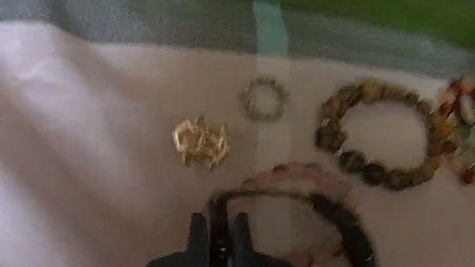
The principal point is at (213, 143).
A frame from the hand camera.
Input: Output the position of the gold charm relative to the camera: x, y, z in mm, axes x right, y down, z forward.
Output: [-6, 8, 161]
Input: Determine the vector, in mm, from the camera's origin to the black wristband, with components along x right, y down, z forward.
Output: [58, 50, 161]
